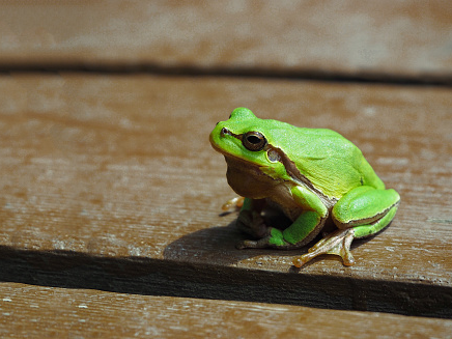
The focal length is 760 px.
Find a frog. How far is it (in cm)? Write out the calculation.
Position in the image: (301, 186)
Edges: (209, 136), (382, 229)
Size in pixels = √((382 − 209)² + (229 − 136)²) = 196 px
Physical size ≈ 4.0 cm
Depth = focal length × physical size ÷ size in pixels = 760 × 4.0 ÷ 196 = 15.5 cm
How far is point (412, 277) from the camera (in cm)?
14.3
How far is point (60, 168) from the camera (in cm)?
19.1
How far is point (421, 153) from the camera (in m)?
0.19
